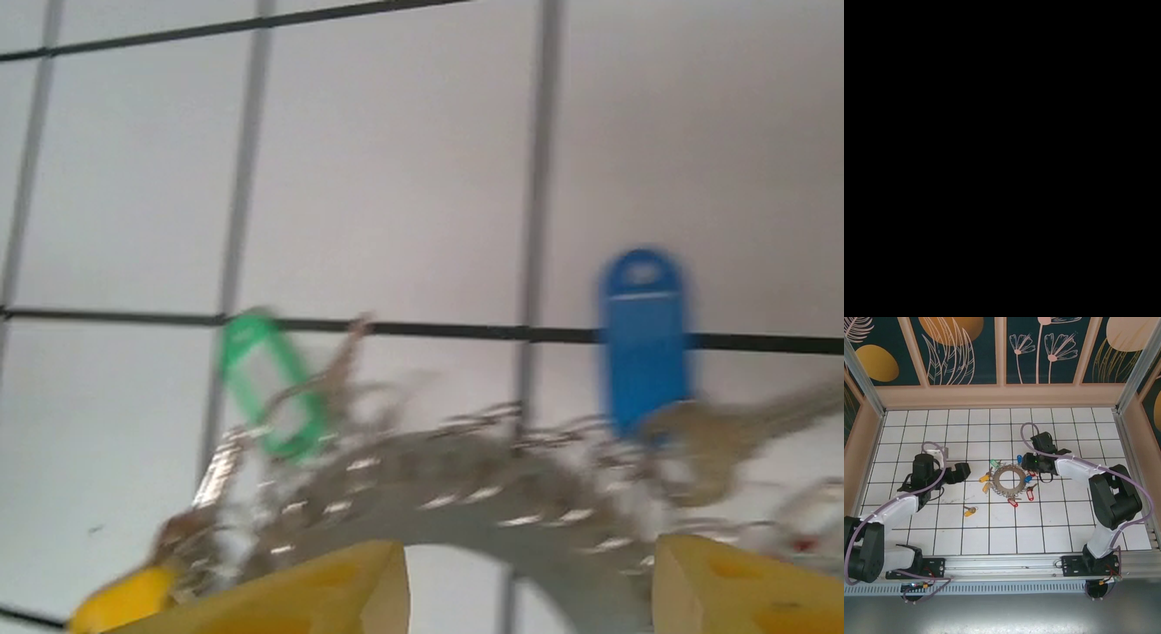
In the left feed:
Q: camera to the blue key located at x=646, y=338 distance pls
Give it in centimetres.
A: 17.0 centimetres
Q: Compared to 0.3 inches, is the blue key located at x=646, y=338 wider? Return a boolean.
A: true
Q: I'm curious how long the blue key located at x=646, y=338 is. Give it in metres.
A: 0.041 metres
